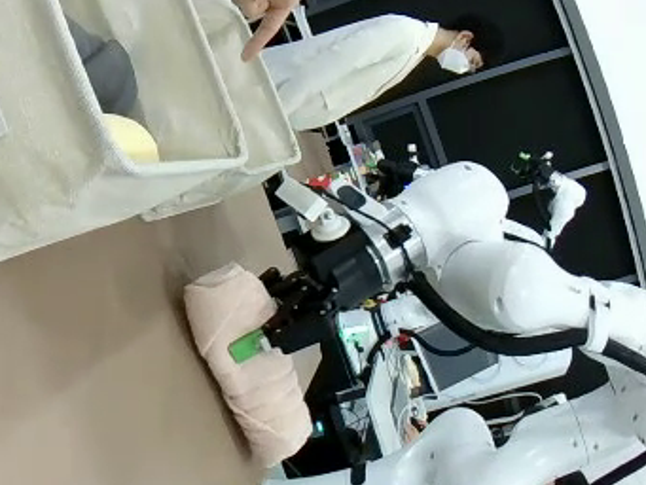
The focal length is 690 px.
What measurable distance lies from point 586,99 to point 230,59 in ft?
12.740

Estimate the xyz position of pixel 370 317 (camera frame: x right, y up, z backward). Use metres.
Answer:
(0.156, -0.241, -2.233)

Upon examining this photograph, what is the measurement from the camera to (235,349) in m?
0.677

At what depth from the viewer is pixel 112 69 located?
52.4 cm

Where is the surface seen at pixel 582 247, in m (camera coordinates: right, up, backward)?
(1.734, 0.004, -4.396)

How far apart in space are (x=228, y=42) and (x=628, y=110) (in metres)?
3.674

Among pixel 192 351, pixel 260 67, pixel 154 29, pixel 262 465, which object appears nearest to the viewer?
pixel 154 29

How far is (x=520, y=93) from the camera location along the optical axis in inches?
169.42

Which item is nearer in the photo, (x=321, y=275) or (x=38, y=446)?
(x=38, y=446)

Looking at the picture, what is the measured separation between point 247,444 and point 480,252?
0.323 metres

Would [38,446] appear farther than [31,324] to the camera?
No

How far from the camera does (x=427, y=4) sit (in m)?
4.305

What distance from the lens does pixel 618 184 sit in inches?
165.09

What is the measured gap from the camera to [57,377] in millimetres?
429

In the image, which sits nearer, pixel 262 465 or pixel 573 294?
pixel 573 294

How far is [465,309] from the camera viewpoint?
0.704m

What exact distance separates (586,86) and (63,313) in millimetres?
4301

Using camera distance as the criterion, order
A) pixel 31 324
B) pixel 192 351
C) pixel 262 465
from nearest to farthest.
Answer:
pixel 31 324, pixel 192 351, pixel 262 465

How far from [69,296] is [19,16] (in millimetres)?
231

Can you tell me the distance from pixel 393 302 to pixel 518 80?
8.654 ft

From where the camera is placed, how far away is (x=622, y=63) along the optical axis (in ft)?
12.705

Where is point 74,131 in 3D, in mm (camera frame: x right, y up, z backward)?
(-119, 56, -318)

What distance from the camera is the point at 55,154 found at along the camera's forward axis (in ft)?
1.055
